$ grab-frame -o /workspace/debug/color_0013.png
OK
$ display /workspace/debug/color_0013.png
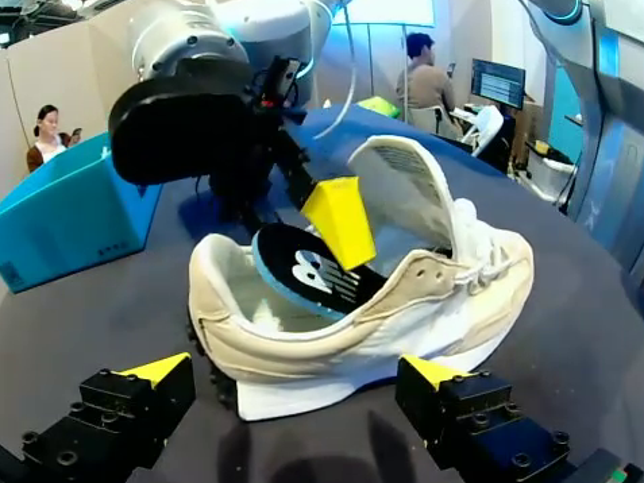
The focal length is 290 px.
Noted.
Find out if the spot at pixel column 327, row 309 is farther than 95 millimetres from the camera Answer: Yes.
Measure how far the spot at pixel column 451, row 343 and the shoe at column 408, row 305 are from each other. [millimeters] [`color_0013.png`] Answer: About 60 millimetres.
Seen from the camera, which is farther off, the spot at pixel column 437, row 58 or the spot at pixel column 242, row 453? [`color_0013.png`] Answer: I think the spot at pixel column 437, row 58.
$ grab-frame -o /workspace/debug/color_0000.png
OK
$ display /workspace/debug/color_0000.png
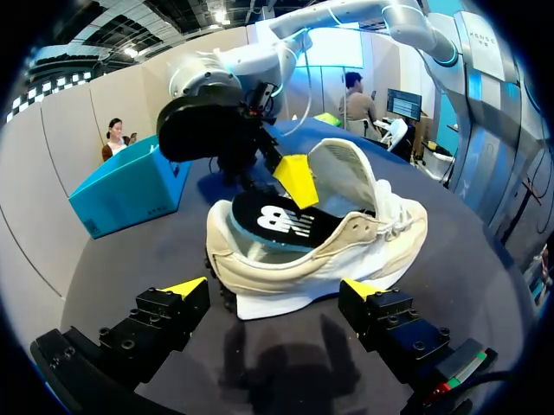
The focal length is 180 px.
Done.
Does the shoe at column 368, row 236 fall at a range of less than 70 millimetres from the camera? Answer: No.
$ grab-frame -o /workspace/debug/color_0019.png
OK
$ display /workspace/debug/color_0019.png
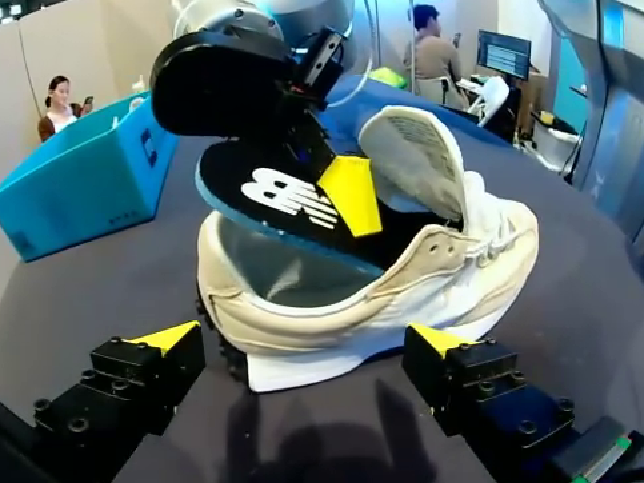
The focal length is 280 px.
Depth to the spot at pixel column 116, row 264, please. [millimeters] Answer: The camera is 280 millimetres from the spot at pixel column 116, row 264.
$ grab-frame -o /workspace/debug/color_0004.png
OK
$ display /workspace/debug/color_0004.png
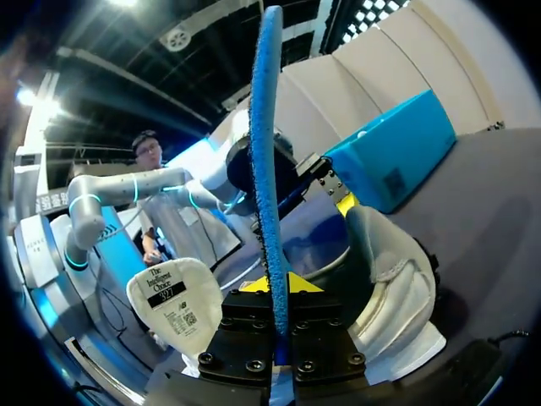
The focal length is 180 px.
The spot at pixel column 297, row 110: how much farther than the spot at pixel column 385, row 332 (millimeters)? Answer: Depth difference is 1548 millimetres.
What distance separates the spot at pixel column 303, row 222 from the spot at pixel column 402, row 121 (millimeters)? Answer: approx 430 millimetres
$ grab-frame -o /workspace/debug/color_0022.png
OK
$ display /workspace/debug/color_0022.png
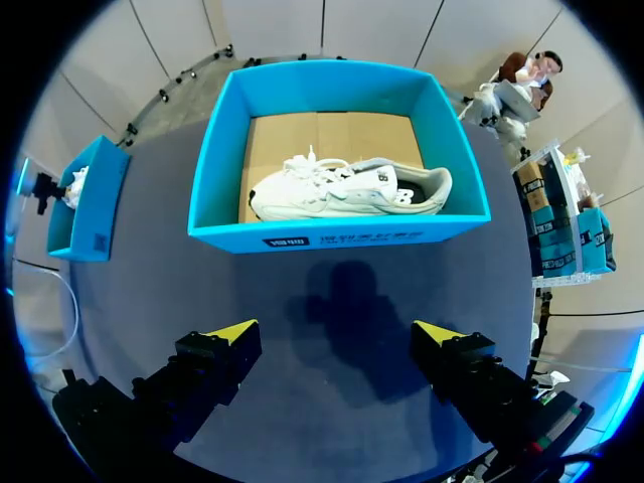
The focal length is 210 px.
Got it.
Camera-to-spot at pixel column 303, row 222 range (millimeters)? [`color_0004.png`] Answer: 587 millimetres from the camera.
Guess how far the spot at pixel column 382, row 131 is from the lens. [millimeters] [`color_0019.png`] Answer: Roughly 150 millimetres from the viewpoint.
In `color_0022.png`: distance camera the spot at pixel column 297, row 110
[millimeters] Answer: The depth is 371 millimetres.
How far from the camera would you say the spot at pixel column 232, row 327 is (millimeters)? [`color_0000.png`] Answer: Maybe 170 millimetres.
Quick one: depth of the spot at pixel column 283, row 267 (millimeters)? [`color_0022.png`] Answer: 333 millimetres, roughly.
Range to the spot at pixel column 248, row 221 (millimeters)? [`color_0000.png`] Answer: The spot at pixel column 248, row 221 sits about 127 millimetres away.
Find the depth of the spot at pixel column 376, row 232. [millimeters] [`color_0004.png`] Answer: Approximately 87 millimetres.
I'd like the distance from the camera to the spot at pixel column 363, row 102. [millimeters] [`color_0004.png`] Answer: It's about 1631 millimetres away.
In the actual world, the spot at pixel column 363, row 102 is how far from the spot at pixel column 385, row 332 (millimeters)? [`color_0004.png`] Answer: Around 2201 millimetres, point to point.
